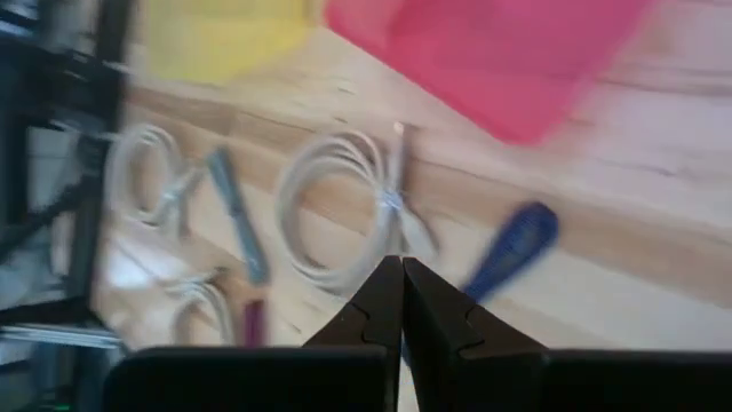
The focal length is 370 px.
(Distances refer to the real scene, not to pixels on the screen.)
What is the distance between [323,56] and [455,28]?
0.440 ft

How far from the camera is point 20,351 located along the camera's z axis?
0.727 metres

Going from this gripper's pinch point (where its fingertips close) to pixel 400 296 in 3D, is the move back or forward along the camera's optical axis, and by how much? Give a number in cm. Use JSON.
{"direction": "back", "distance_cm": 3.1}

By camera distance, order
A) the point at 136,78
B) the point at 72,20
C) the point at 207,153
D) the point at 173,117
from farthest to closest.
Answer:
the point at 72,20 → the point at 136,78 → the point at 173,117 → the point at 207,153

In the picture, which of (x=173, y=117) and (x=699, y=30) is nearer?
(x=699, y=30)

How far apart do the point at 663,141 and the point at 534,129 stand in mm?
73

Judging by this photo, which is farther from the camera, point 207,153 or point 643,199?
point 207,153

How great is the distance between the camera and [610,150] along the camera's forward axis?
9.28 inches

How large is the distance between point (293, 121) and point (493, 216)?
0.734 feet

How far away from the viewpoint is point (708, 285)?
0.692 ft

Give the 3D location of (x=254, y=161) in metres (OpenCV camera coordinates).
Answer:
(-0.128, -0.052, 0.418)

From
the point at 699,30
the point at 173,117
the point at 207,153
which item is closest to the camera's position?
the point at 699,30

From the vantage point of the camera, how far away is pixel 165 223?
521mm

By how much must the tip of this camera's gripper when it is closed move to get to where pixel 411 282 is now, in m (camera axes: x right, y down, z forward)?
(-0.001, -0.001, -0.023)

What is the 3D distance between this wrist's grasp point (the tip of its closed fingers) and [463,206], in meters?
0.190

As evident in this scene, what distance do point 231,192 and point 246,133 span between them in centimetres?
7.0

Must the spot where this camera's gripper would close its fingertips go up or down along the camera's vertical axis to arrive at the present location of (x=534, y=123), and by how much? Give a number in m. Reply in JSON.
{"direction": "up", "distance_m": 0.078}

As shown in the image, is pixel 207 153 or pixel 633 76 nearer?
pixel 633 76

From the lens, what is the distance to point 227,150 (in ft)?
1.455

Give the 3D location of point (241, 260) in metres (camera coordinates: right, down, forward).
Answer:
(-0.146, 0.060, 0.430)

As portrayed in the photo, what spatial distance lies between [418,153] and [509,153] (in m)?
0.073

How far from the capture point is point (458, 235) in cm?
29.0

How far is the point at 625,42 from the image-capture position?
9.08 inches

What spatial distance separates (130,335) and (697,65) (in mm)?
727

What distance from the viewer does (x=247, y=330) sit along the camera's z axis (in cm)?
41.1

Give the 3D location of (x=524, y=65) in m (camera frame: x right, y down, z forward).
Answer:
(0.111, -0.101, 0.263)

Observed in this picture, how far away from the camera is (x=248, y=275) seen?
41.9 cm
